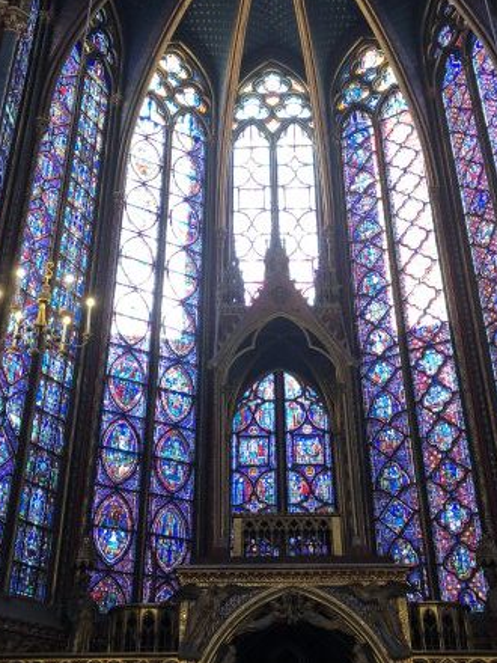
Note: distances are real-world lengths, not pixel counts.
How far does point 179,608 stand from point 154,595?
3768 millimetres

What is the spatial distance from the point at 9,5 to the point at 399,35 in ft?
30.5

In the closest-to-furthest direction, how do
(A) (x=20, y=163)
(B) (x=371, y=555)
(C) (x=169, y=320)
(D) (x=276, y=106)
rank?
(B) (x=371, y=555)
(A) (x=20, y=163)
(C) (x=169, y=320)
(D) (x=276, y=106)

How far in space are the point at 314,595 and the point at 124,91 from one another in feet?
39.0

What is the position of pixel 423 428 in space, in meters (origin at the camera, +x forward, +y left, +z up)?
(15.89, -3.17, -1.75)

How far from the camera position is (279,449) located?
15.6 metres

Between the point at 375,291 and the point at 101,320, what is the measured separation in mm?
5494

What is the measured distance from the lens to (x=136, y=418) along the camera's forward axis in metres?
16.1

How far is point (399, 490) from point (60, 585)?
5.96m

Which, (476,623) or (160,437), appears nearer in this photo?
(476,623)

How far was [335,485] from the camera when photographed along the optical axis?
13847mm

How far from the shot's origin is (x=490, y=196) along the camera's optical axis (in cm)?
1615

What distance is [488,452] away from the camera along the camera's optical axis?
14.8 metres

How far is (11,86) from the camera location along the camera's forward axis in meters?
14.3

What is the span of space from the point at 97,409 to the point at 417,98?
933cm

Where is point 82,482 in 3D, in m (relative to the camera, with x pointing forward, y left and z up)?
(14.70, 2.77, -2.51)

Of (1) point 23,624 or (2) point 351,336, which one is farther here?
(2) point 351,336

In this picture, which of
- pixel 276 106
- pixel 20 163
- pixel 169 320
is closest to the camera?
pixel 20 163

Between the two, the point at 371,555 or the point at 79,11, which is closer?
the point at 371,555

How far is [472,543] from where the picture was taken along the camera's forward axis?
14.6 m

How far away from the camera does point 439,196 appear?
17.2 m

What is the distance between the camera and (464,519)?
14796 millimetres

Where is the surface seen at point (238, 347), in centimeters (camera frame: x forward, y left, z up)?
(1406, 16, -25)
